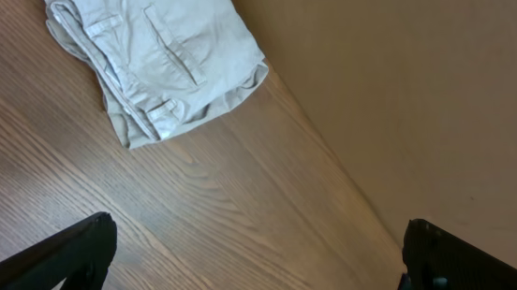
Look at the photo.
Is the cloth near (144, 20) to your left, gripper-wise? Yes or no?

Yes

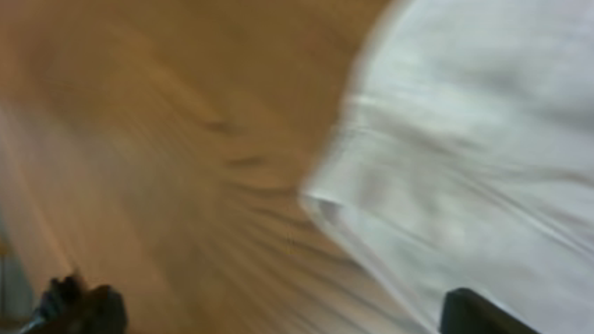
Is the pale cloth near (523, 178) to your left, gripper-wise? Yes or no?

No

